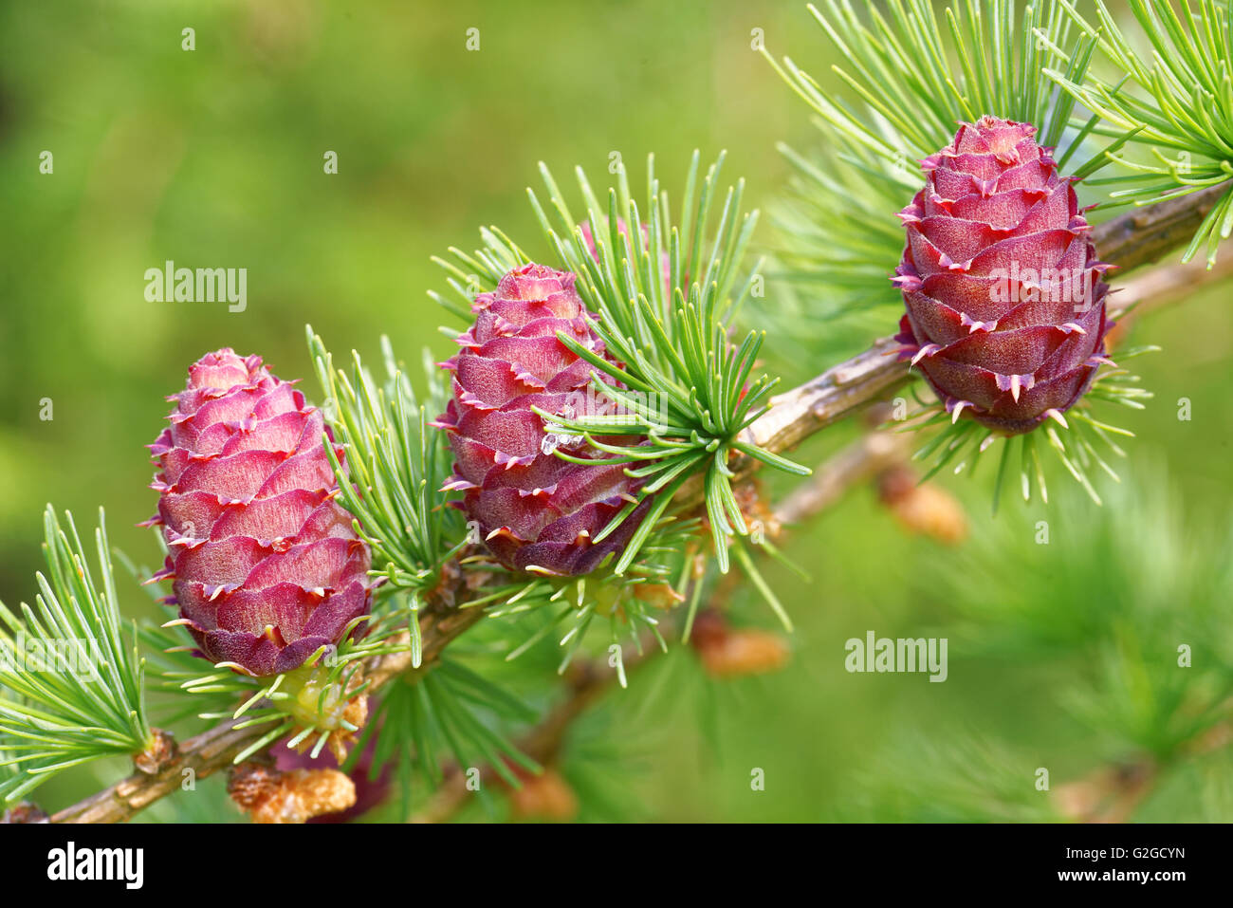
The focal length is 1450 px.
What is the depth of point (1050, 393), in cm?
11.9
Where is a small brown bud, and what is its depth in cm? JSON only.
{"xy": [290, 793], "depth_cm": 12.7}
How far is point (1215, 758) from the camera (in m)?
0.19
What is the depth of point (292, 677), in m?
0.12
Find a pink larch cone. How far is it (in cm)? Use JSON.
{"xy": [254, 521], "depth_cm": 11.7}
